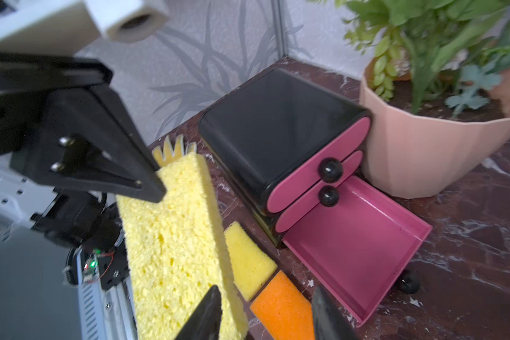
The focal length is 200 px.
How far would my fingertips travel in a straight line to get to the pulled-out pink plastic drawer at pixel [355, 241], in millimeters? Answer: ~285 millimeters.
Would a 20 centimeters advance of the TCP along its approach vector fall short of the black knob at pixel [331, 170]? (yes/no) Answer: No.
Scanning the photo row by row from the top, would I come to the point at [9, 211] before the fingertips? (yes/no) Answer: Yes.
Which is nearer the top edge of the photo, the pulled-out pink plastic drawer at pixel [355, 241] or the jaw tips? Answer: The pulled-out pink plastic drawer at pixel [355, 241].
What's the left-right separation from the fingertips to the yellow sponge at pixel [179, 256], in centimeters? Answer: Left: 5.8 centimeters.
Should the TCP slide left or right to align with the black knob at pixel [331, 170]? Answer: Right.
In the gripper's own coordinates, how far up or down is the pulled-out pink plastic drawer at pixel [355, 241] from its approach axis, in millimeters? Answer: Down: 147 millimeters.
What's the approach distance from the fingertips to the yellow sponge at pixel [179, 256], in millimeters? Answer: ~36 millimeters.
